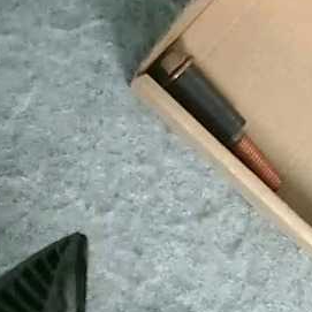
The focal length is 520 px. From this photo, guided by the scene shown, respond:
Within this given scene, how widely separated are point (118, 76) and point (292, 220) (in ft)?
0.309

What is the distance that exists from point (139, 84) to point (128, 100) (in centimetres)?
4.4

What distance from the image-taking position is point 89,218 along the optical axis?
0.227 m

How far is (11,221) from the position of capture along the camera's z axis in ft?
0.735

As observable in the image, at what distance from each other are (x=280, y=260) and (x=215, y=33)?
4.12 inches

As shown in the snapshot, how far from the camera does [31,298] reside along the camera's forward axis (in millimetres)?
101

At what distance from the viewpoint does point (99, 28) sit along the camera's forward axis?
8.73 inches

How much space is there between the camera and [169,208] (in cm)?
23.1

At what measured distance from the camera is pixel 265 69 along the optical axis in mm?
228

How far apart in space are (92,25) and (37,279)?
0.463 ft

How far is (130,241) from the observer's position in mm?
230

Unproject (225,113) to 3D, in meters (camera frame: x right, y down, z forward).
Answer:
(0.028, -0.017, 0.213)

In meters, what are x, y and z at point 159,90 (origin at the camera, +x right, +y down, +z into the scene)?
(0.001, -0.023, 0.180)

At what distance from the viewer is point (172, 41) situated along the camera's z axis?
20.3 cm

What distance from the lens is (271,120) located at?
0.230m

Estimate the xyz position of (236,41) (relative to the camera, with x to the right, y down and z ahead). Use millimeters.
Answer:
(35, -49, 225)

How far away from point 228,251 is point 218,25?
0.326 feet
